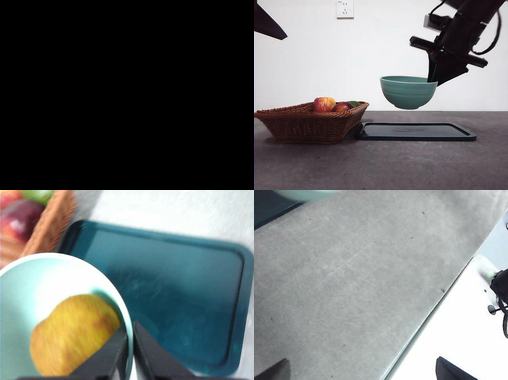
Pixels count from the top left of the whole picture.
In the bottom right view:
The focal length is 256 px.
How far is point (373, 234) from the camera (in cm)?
41.5
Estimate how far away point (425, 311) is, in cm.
40.1
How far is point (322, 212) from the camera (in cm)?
38.6
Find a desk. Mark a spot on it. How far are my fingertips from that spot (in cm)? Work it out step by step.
Where the fingertips would meet: at (365, 364), depth ≈ 12.3 cm
Desk: at (348, 280), depth ≈ 36.2 cm
Ahead = object depth - fingertip depth = 36.2 - 12.3 = 23.9 cm
Right of the fingertips ≈ -2.2 cm
Down from the fingertips ≈ -6.2 cm
Straight-line distance = √(ahead² + right² + down²) = √(23.9² + (-2.2)² + (-6.2)²) = 24.8 cm
